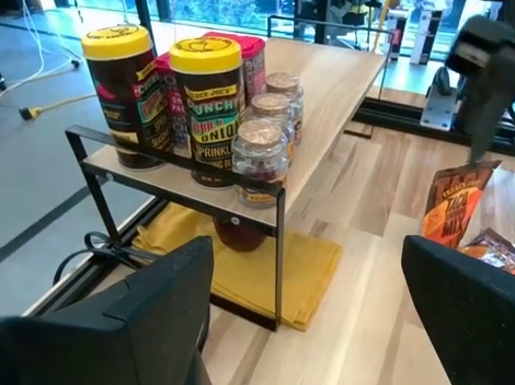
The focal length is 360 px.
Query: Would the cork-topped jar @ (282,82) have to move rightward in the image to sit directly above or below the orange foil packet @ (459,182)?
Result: yes
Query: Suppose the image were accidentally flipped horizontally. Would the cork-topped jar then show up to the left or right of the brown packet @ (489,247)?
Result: right
